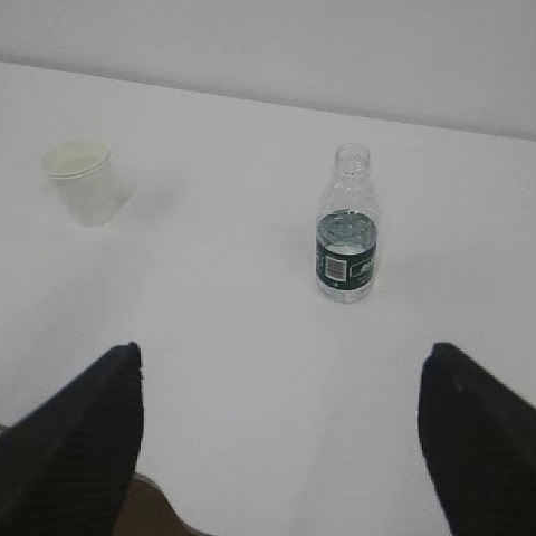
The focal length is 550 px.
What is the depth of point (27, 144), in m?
0.78
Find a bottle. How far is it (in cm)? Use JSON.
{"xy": [348, 226], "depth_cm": 49.7}
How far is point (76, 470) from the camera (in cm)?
8.5
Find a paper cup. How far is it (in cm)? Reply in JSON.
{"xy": [85, 180], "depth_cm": 61.3}
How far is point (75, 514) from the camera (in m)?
0.08
